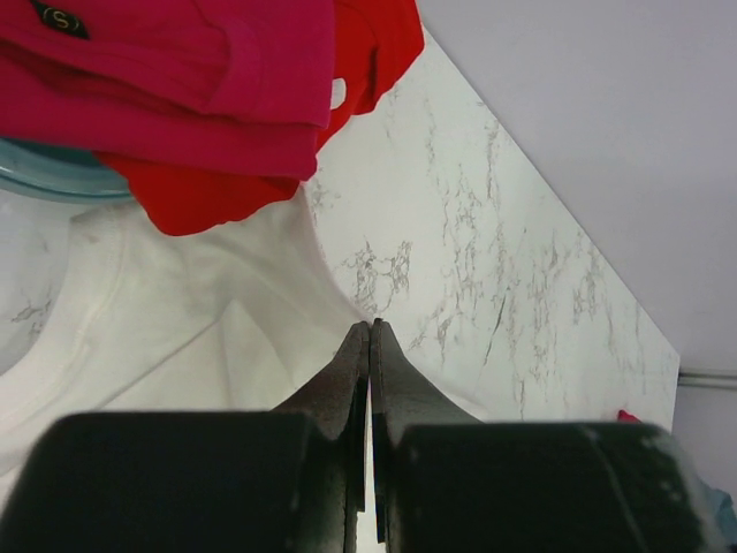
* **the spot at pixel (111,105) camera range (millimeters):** 193
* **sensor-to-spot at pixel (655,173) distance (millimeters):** 521
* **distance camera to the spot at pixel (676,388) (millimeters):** 871
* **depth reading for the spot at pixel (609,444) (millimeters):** 32
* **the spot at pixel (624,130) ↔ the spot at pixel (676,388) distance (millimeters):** 622
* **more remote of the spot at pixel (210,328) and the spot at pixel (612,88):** spot at pixel (612,88)
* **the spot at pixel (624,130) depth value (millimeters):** 490
